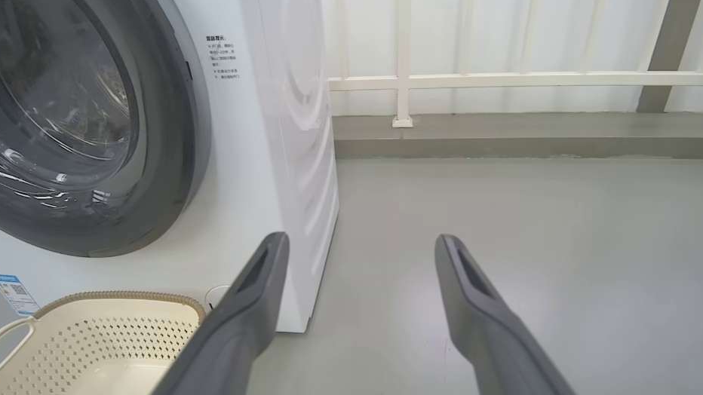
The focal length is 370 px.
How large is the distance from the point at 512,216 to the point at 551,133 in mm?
410

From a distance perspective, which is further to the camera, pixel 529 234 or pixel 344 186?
pixel 344 186

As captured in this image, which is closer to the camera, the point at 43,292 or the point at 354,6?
the point at 43,292

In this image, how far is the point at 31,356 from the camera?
1.696 feet

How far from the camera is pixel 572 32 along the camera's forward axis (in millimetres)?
1058

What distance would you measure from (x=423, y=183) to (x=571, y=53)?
60.1 cm

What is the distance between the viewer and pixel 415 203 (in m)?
0.975

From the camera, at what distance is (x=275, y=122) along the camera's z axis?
453 mm

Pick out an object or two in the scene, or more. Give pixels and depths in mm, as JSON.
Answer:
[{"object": "basket", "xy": [87, 365], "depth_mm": 584}, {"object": "white railing", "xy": [546, 79], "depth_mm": 1085}, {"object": "low grey kerb", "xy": [546, 138], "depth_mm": 1117}, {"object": "door", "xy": [170, 138], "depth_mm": 395}]

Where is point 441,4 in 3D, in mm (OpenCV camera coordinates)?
(265, -568, 1058)

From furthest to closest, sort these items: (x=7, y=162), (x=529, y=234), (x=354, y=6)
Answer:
1. (x=354, y=6)
2. (x=529, y=234)
3. (x=7, y=162)

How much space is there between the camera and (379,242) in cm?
84.6

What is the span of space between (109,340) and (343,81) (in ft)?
2.804

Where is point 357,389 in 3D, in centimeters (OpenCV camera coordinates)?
(0.8, 27.7, 54.5)

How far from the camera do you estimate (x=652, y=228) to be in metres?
0.813

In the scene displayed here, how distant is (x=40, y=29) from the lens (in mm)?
410

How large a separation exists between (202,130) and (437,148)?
0.876 metres

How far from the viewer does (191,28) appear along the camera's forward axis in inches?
14.63
